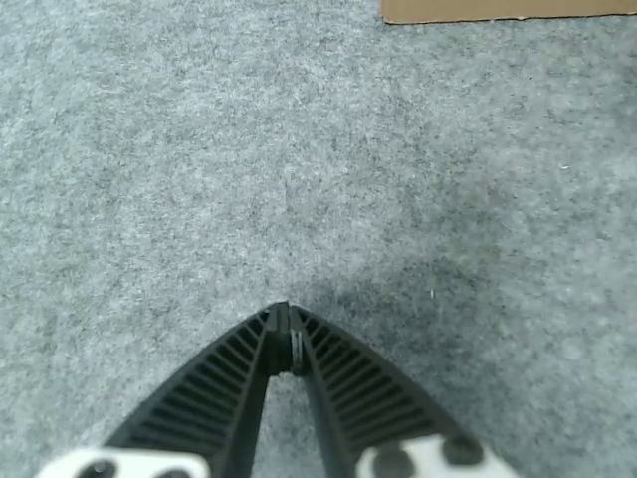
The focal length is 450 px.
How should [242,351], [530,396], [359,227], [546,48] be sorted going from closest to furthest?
[242,351] → [530,396] → [359,227] → [546,48]

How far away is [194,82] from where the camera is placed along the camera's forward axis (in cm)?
21.5

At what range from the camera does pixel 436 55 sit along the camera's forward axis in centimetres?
21.5

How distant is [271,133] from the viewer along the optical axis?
0.660 ft

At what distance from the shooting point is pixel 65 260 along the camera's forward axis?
0.595ft

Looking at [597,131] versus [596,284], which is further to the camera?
[597,131]

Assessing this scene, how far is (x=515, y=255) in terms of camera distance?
17.4 centimetres

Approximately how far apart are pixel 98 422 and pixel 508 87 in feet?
0.708

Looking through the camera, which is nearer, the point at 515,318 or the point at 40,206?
the point at 515,318

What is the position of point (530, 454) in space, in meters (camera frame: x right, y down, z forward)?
(0.070, 0.071, 0.148)

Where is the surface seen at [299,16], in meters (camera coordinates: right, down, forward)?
(-0.009, -0.113, 0.229)

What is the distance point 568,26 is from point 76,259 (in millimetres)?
248

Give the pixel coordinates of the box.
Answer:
(498, 11)

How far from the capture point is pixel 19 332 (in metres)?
0.171

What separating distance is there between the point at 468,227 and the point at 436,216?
1.3cm

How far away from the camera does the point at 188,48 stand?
224mm

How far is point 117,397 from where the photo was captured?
0.524 feet

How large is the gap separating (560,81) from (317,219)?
0.130 meters
